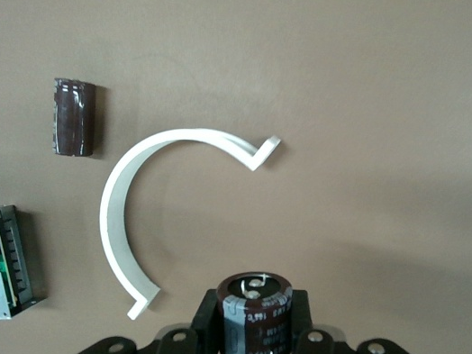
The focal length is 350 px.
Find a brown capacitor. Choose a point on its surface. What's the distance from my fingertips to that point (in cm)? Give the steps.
Where the fingertips would meet: at (255, 322), depth ≈ 16.4 cm
Brown capacitor: at (73, 131), depth ≈ 28.5 cm
Ahead = object depth - fingertip depth = 28.5 - 16.4 = 12.1 cm
Right of the fingertips ≈ -15.7 cm
Down from the fingertips ≈ -11.0 cm
Total distance = √(ahead² + right² + down²) = √(12.1² + (-15.7)² + (-11.0)²) = 22.7 cm
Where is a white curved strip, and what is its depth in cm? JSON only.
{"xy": [129, 274], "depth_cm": 30.3}
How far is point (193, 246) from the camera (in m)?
0.308
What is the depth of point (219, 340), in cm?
14.6
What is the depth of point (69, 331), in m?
0.344
